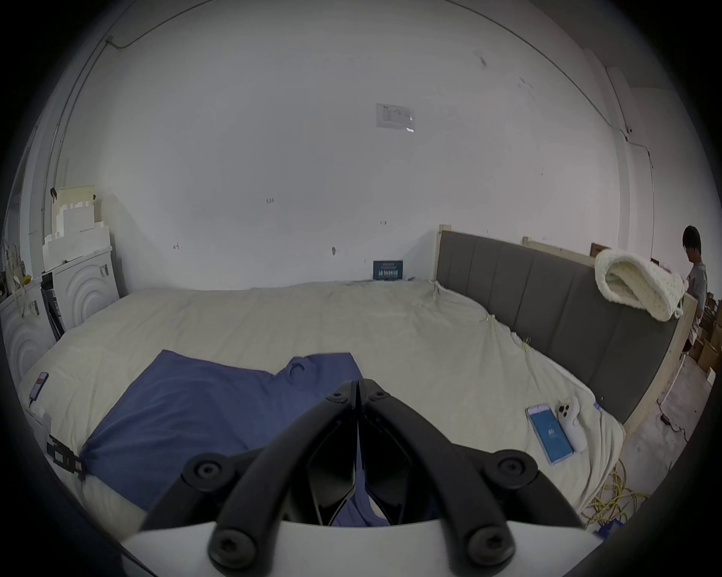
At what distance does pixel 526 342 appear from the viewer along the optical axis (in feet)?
1.585

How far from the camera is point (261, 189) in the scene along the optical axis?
0.952m

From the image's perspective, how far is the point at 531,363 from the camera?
16.53 inches

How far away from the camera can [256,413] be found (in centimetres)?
33.5

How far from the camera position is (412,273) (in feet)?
4.069

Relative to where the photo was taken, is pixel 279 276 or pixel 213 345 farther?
pixel 279 276

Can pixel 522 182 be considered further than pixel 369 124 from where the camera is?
Yes

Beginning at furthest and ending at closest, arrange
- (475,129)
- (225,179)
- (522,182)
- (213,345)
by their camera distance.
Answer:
(522,182) → (475,129) → (225,179) → (213,345)

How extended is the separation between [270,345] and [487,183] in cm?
148.1

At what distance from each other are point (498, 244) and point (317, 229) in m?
0.850

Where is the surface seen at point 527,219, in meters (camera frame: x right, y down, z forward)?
(1.253, -0.526, 1.242)

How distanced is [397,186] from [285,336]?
935 mm

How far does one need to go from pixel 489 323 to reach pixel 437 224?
2.401 ft

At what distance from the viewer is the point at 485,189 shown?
113.0 cm

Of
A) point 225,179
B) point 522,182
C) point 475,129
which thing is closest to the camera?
point 225,179

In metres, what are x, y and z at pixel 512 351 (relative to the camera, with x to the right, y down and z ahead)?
(0.423, 0.174, 0.485)

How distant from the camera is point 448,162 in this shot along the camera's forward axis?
1051 millimetres

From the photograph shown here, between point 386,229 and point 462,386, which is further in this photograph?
point 386,229

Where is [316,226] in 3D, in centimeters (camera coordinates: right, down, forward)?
(-23.0, -32.6, 107.1)

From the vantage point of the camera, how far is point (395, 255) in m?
1.190

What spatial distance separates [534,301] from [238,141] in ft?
4.786

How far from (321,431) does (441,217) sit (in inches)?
50.67

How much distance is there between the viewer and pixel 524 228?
126.6 cm
